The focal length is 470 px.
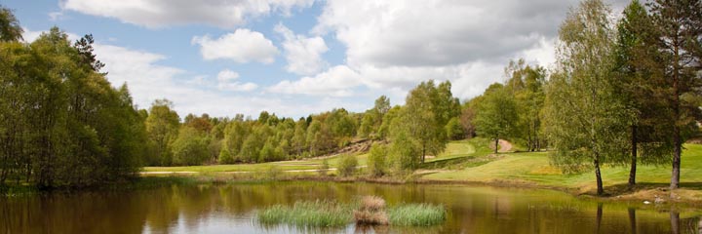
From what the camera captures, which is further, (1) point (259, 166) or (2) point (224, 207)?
(1) point (259, 166)

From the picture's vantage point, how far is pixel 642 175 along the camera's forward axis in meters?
35.1

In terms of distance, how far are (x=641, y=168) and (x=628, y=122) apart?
9851mm

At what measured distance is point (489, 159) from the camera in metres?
54.2

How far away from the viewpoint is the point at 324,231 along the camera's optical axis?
2067 cm

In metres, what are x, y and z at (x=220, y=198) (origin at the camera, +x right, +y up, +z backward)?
(-9.96, -6.23, -35.69)

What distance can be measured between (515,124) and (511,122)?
105 cm

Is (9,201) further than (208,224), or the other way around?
(9,201)

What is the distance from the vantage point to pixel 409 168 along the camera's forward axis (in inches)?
2036

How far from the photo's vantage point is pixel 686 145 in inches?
1848

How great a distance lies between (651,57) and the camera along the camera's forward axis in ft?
93.1

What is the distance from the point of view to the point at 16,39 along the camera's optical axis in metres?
37.5

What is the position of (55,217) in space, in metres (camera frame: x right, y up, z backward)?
(-15.42, -5.26, -24.30)

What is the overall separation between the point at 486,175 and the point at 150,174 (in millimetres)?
39350

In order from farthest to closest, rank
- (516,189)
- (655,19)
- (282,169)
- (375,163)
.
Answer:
(282,169) → (375,163) → (516,189) → (655,19)

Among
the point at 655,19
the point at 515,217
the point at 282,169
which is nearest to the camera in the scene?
the point at 515,217

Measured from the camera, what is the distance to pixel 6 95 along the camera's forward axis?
111 feet

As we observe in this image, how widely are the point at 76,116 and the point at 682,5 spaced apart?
4725 centimetres

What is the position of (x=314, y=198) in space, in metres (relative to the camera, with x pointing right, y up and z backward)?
(-2.70, -6.01, -34.44)

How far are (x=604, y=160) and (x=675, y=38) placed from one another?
8.85m

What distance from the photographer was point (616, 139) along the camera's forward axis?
30.3 m

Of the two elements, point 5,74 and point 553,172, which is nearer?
point 5,74

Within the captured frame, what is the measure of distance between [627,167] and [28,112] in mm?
46724
